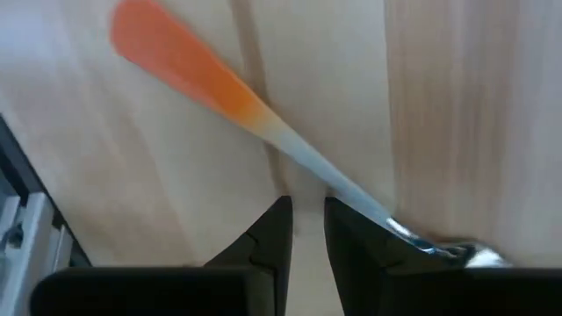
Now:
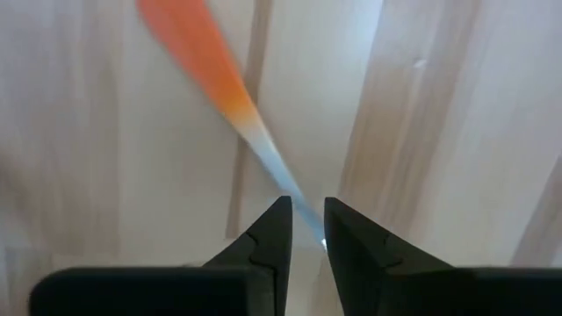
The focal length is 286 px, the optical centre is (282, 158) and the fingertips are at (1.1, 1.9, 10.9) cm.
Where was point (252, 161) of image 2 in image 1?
[286, 158]
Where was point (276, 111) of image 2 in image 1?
[295, 105]
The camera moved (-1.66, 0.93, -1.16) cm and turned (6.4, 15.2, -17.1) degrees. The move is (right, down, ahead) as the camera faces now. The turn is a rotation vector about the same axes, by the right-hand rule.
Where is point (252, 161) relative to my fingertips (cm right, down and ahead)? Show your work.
In image 1: (286, 158)
Lens distortion: small
Corrected for the turn = (286, 158) rotated by (-6.4, -15.2, 17.1) degrees = (204, 180)
Shift in x = 204 − 252 = -48 px
Pixels from centre = 204 − 282 = -78 px
Depth = (focal length × move right − pixels from centre × move ahead) ÷ shift = (286 × (-1.66) − (-78) × (-1.16)) ÷ (-48) = (-474.76 − 90.48) ÷ (-48) = -565.24 ÷ (-48) = 11.8 cm
Right of the camera = (x − centre x) × depth ÷ focal length = (252 − 282) × 11.8 ÷ 286 = -1.2 cm
Down from the camera = (y − centre y) × depth ÷ focal length = (161 − 158) × 11.8 ÷ 286 = 0.1 cm
Offset = (right, down, depth) − fingertips = (-1.2, 0.1, 11.8) − (1.1, 1.9, 10.9) = (-2.3, -1.8, 0.9) cm
Between the fingers? maybe
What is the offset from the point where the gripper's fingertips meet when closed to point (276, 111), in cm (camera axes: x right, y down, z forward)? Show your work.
In image 1: (295, 105)
Lens distortion: small
Corrected for the turn = (295, 105) rotated by (-6.4, -15.2, 17.1) degrees = (230, 131)
Shift in x = 230 − 276 = -46 px
Pixels from centre = 230 − 282 = -52 px
Depth = (focal length × move right − pixels from centre × move ahead) ÷ shift = (286 × (-1.66) − (-52) × (-1.16)) ÷ (-46) = (-474.76 − 60.32) ÷ (-46) = -535.08 ÷ (-46) = 11.6 cm
Right of the camera = (x − centre x) × depth ÷ focal length = (276 − 282) × 11.6 ÷ 286 = -0.2 cm
Down from the camera = (y − centre y) × depth ÷ focal length = (111 − 158) × 11.6 ÷ 286 = -1.9 cm
Offset = (right, down, depth) − fingertips = (-0.2, -1.9, 11.6) − (1.1, 1.9, 10.9) = (-1.3, -3.8, 0.7) cm
Between the fingers? no
